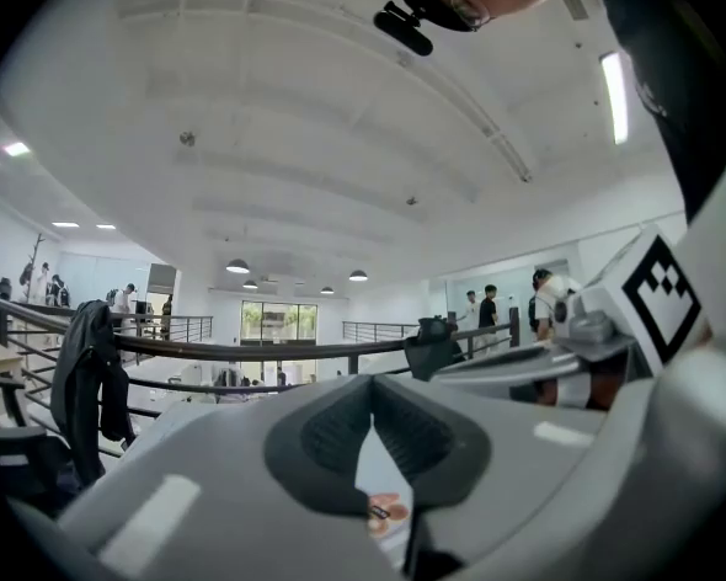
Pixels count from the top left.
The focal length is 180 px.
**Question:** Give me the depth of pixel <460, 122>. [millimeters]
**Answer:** The camera is 1645 millimeters from pixel <460, 122>.

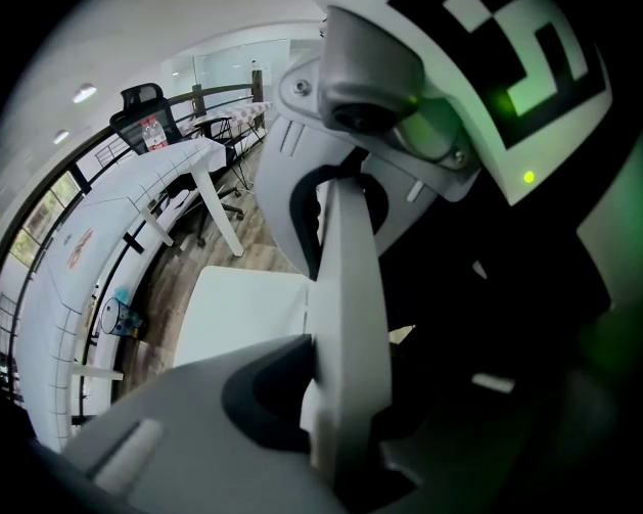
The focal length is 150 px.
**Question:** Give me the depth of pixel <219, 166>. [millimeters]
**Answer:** The camera is 549 millimeters from pixel <219, 166>.

